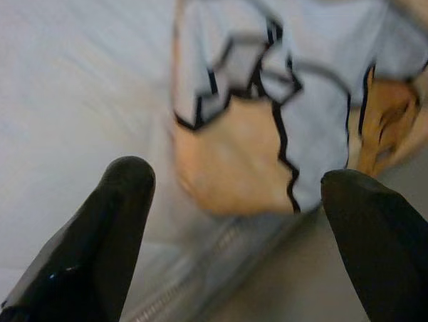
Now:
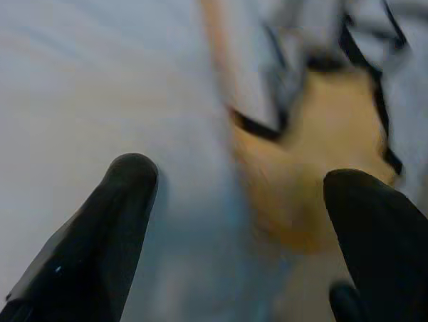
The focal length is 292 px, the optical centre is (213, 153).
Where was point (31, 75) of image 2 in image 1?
[59, 85]
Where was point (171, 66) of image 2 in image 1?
[134, 87]
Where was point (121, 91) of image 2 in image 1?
[103, 98]
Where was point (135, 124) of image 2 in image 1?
[107, 116]
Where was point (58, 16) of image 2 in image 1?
[80, 56]
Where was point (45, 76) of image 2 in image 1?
[65, 86]
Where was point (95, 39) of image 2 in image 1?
[96, 69]
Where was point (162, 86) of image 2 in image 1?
[127, 98]
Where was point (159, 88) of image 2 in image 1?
[124, 99]
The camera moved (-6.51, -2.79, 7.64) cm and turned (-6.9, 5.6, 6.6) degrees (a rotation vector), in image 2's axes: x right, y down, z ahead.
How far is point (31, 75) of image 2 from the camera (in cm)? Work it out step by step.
Same point in image 1: (59, 85)
Lens distortion: small
With the camera's turn undone = (59, 85) rotated by (6.9, -5.6, -6.6) degrees = (4, 63)
Shift in x = 4 − 31 = -27 px
Pixels from centre = 4 − 213 = -209 px
Depth = (focal length × move right − pixels from centre × move ahead) / shift = (292 × (-6.51) − (-209) × 7.64) / (-27) = (-1900.92 − (-1596.76)) / (-27) = -304.16 / (-27) = 11.3 cm
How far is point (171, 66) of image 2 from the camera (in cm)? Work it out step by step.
Same point in image 1: (134, 87)
Lens distortion: small
With the camera's turn undone = (134, 87) rotated by (6.9, -5.6, -6.6) degrees = (89, 58)
Shift in x = 89 − 171 = -82 px
Pixels from centre = 89 − 213 = -124 px
Depth = (focal length × move right − pixels from centre × move ahead) / shift = (292 × (-6.51) − (-124) × 7.64) / (-82) = (-1900.92 − (-947.36)) / (-82) = -953.56 / (-82) = 11.6 cm
